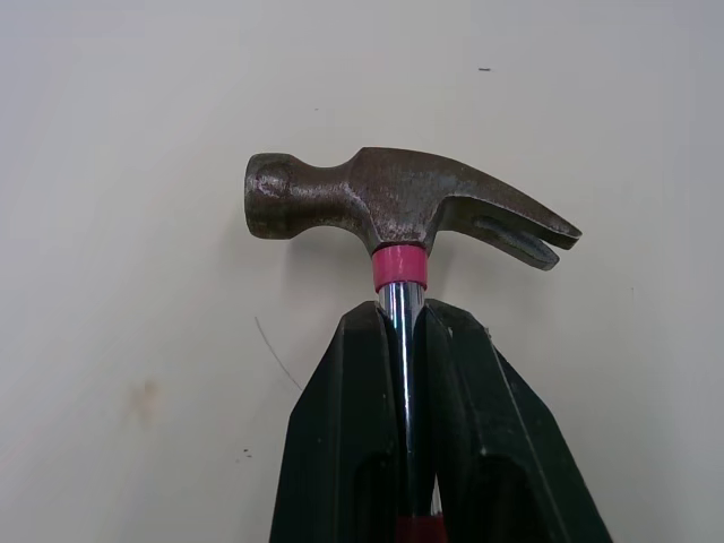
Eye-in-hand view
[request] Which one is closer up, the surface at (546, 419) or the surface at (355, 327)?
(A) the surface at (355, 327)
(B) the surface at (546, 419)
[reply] B
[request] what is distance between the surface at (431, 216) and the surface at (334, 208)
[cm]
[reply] 2 centimetres
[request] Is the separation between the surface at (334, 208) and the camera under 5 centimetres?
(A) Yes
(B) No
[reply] B
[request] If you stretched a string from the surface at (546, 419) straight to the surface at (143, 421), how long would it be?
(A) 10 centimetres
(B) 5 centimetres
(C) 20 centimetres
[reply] A
